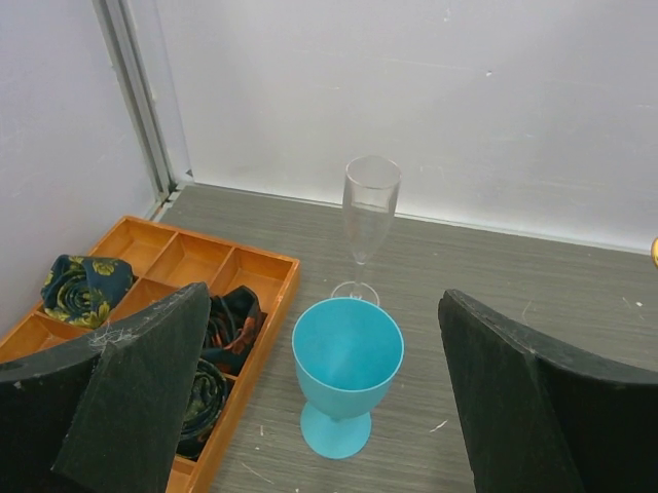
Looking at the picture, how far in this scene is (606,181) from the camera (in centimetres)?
58.0

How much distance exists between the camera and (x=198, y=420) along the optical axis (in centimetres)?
36.2

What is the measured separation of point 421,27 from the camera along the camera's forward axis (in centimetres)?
48.5

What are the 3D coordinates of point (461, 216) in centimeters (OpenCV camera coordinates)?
(21.7, -5.3, 66.5)

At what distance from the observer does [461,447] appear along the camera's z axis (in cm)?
41.3

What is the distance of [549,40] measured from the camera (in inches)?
18.57

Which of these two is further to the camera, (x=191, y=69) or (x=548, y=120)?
(x=191, y=69)

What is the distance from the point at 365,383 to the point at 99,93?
500mm

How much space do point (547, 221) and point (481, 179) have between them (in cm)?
13.7

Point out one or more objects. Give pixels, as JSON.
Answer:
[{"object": "clear flute", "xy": [368, 217]}, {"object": "blue glass", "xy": [348, 374]}]

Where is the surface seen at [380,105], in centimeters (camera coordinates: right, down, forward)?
(7.2, -20.0, 56.1)

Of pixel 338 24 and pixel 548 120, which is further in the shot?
pixel 548 120

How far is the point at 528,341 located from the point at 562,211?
62.7 cm

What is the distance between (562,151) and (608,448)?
59.9 cm

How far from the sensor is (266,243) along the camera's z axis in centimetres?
60.2

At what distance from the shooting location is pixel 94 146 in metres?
0.54

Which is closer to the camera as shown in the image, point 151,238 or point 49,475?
point 49,475

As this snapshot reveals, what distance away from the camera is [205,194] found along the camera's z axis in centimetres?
67.6
